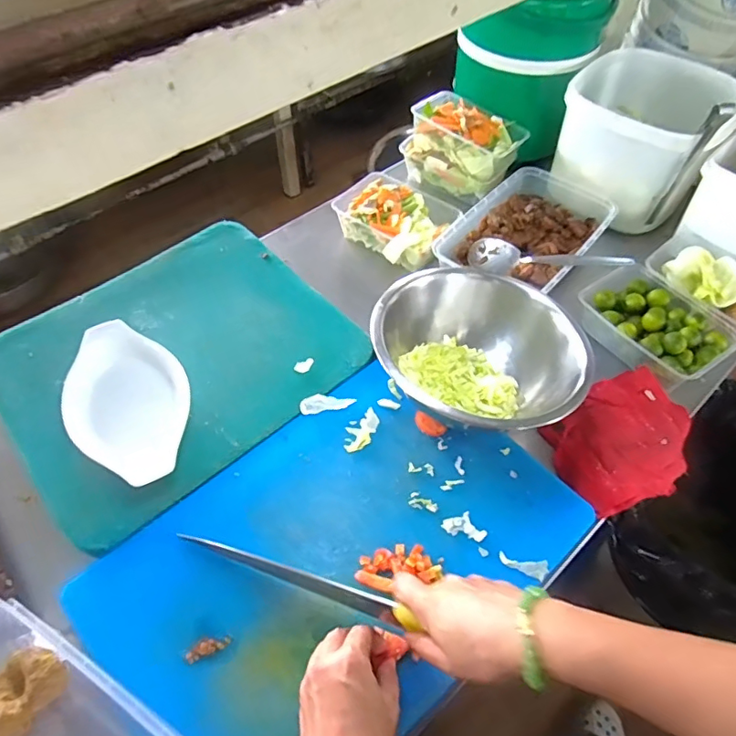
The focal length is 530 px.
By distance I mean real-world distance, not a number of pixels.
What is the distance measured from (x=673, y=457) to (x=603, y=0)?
2.157 feet

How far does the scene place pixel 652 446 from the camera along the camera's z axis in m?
0.595

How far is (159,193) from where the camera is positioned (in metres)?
1.845

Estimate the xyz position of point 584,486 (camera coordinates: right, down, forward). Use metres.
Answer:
(0.235, 0.128, 0.574)

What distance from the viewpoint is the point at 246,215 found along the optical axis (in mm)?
2049

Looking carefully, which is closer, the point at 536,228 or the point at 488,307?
the point at 488,307

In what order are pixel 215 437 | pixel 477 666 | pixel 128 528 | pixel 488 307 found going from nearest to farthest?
1. pixel 477 666
2. pixel 128 528
3. pixel 215 437
4. pixel 488 307

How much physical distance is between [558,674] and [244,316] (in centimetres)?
51.2

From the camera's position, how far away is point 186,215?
192.4cm

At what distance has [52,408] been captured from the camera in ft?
1.985

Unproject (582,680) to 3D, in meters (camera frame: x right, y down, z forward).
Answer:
(0.132, 0.192, 0.325)

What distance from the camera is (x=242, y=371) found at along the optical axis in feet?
2.077

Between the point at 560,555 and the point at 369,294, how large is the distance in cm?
40.9

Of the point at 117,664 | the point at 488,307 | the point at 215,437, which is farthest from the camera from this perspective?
the point at 488,307

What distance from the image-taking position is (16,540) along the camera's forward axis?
565mm

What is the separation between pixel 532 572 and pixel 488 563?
43 mm

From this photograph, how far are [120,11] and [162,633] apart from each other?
19.42 inches

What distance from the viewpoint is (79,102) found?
0.377 feet

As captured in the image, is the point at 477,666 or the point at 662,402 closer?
the point at 477,666

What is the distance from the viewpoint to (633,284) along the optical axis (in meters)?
0.704

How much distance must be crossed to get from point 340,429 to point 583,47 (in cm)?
69.9

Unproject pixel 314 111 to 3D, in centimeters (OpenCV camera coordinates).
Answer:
(-20.0, -96.0, 198.5)

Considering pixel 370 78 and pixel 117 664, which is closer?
pixel 117 664
